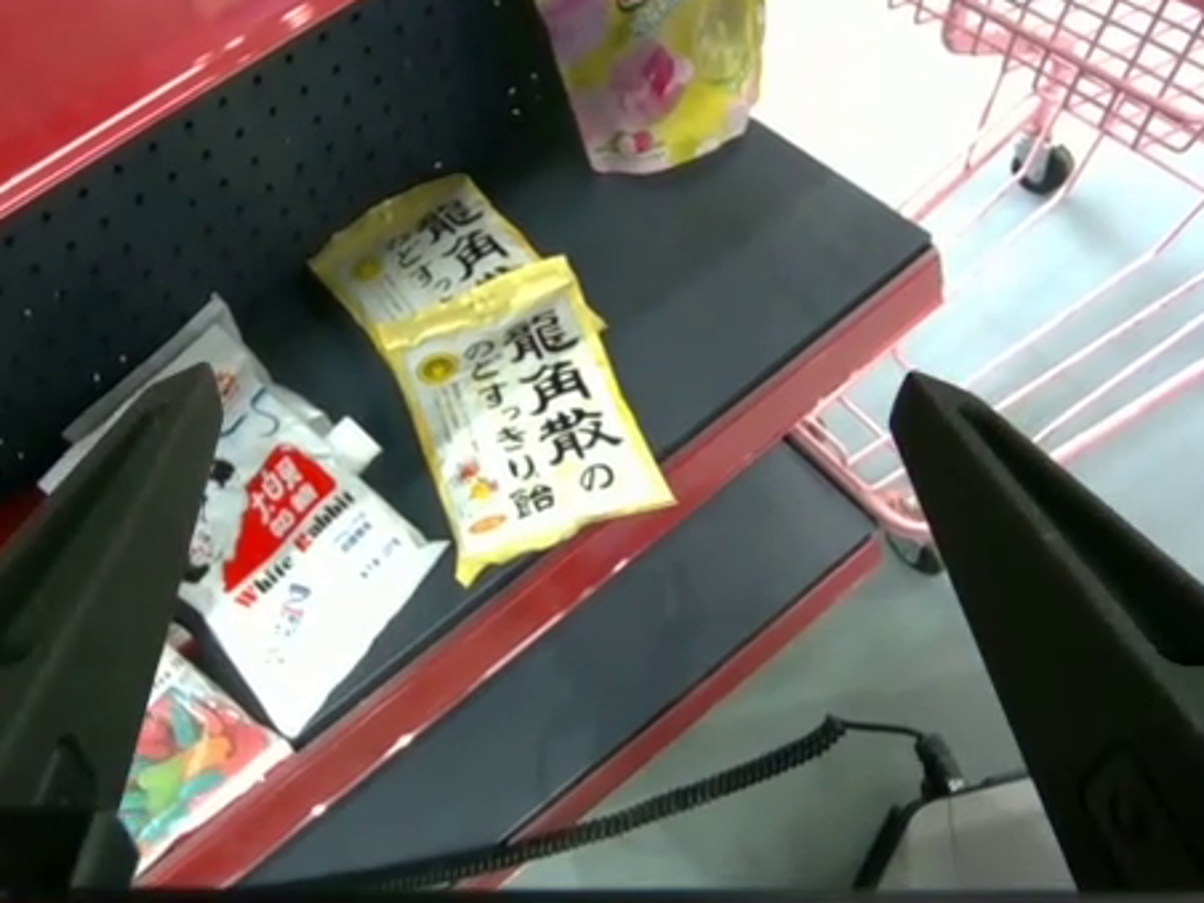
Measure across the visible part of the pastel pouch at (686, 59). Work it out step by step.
True span ≈ 14.6 cm
Endpoints: (555, 59), (760, 59)
Apparent span = 760 - 555 = 205 px
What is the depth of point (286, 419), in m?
0.535
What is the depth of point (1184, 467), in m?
0.976
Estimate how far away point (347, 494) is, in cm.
52.0
